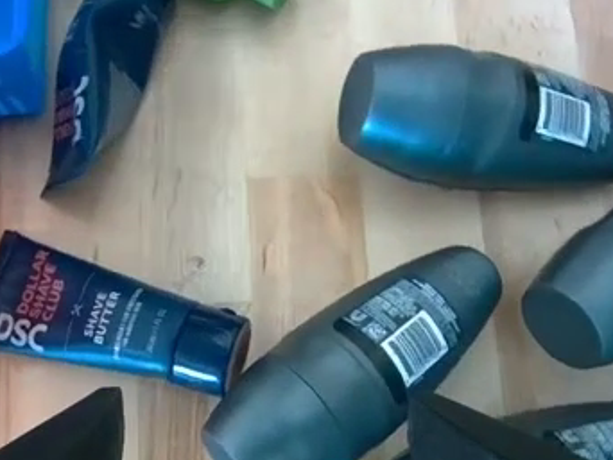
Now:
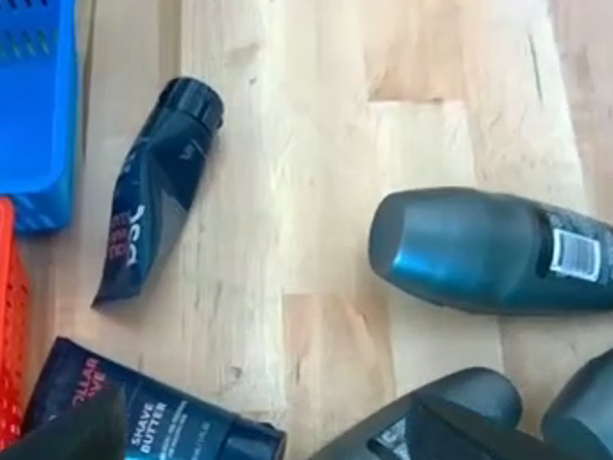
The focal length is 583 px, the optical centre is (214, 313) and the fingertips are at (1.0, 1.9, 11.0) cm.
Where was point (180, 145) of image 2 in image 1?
[130, 11]
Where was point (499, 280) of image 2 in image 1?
[477, 147]
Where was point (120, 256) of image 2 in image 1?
[67, 137]
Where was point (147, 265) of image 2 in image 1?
[94, 143]
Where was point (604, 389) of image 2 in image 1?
[592, 259]
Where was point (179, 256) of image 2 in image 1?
[135, 139]
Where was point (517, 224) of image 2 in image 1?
[499, 84]
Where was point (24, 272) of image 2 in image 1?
out of view
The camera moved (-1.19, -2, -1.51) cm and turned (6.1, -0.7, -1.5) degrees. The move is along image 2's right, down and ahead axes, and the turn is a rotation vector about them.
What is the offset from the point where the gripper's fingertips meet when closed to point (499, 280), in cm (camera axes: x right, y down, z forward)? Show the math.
Same point in image 1: (477, 147)
Lens distortion: small
With the camera's turn undone = (477, 147) rotated by (-6.1, 0.7, 1.5) degrees = (483, 218)
Disparity in y = 218 - 280 = -62 px
Pixels from centre = 218 - 313 = -95 px
Depth = (focal length · move down - pixels from centre · move ahead) / disparity = (583 · (-2) - (-95) · (-1.51)) / (-62) = (-1166 - 143.45) / (-62) = -1309.45 / (-62) = 21.1 cm
Right of the camera = (x - centre x) · depth / focal length = (499 - 214) · 21.1 / 583 = 10.3 cm
Down from the camera = (y - centre y) · depth / focal length = (280 - 313) · 21.1 / 583 = -1.2 cm
Offset = (right, down, depth) - fingertips = (10.3, -1.2, 21.1) - (1.0, 1.9, 11.0) = (9.3, -3.1, 10.1) cm
Between the fingers? no
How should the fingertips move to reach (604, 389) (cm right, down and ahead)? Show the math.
Same point in image 1: (592, 259)
Lens distortion: small
With the camera's turn undone = (592, 259) rotated by (-6.1, 0.7, 1.5) degrees = (601, 331)
Disparity in y = 331 - 389 = -58 px
Pixels from centre = 331 - 313 = 18 px
Depth = (focal length · move down - pixels from centre · move ahead) / disparity = (583 · (-2) - 18 · (-1.51)) / (-58) = (-1166 - (-27.18)) / (-58) = -1138.82 / (-58) = 19.6 cm
Right of the camera ≈ 13.3 cm
Down from the camera ≈ 2.6 cm
Offset = (right, down, depth) - fingertips = (13.3, 2.6, 19.6) - (1.0, 1.9, 11.0) = (12.3, 0.7, 8.6) cm
Between the fingers? no
